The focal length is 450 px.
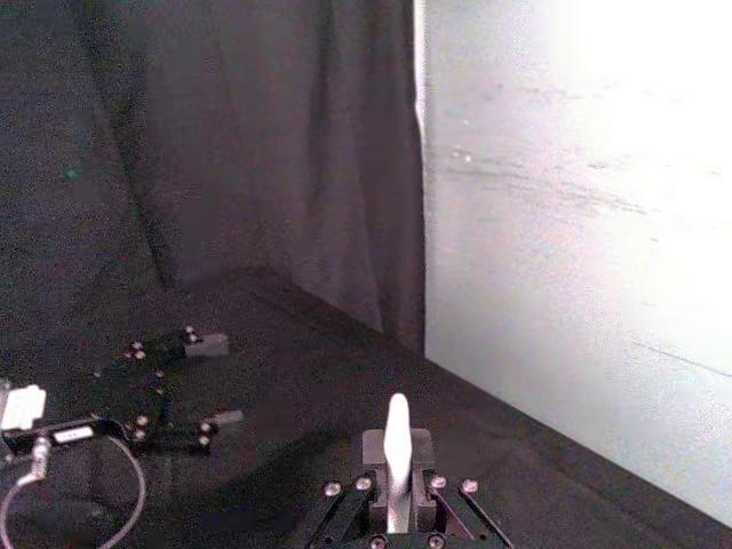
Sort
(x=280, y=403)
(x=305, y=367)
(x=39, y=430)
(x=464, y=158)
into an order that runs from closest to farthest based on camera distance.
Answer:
(x=39, y=430)
(x=280, y=403)
(x=305, y=367)
(x=464, y=158)

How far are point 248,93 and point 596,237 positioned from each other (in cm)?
58.0

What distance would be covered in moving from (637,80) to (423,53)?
1.161 ft

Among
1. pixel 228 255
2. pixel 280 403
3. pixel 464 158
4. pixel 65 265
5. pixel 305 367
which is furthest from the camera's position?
pixel 228 255

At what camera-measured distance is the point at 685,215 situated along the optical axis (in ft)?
1.817

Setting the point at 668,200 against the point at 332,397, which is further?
the point at 668,200

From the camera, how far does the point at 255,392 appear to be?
51.1 cm

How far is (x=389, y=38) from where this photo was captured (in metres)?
0.739

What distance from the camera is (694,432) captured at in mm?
626

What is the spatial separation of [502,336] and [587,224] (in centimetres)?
27.1

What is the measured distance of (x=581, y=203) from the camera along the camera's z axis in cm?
64.7

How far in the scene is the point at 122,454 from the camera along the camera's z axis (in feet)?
1.416

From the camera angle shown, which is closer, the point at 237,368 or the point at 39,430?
the point at 39,430

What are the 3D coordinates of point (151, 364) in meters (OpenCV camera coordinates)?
(-0.169, 0.070, 0.354)

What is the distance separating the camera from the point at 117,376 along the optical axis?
0.339 metres

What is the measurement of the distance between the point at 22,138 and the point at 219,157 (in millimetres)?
263

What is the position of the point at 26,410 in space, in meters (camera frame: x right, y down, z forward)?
(-0.233, 0.093, 0.307)

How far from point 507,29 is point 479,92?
0.317 ft

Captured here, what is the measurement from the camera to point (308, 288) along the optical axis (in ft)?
2.976

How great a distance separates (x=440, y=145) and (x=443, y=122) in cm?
4.0

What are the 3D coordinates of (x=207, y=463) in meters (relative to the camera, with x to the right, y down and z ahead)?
(-0.148, 0.178, 0.421)

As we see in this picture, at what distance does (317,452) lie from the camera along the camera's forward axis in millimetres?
427

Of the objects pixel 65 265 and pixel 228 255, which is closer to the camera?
pixel 65 265
